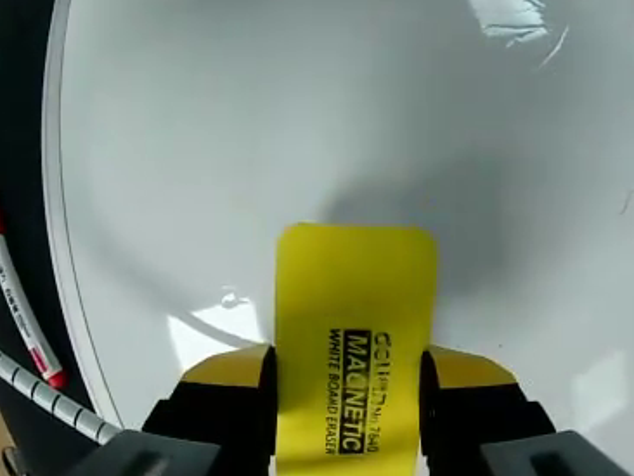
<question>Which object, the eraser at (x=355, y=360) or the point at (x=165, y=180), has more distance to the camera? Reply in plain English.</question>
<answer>I'd go with the point at (x=165, y=180).</answer>
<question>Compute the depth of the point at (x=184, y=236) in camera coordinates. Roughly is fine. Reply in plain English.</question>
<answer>Close to 7 inches.</answer>
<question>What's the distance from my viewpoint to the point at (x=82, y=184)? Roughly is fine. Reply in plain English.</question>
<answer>That's 7 inches.</answer>
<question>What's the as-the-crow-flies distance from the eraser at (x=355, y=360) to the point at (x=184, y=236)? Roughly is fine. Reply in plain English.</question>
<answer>~4 inches</answer>
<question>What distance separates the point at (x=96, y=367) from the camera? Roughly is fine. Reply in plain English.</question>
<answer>I'd estimate 7 inches.</answer>
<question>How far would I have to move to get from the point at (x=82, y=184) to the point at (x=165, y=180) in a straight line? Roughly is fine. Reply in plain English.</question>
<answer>About 2 inches, straight-line.</answer>
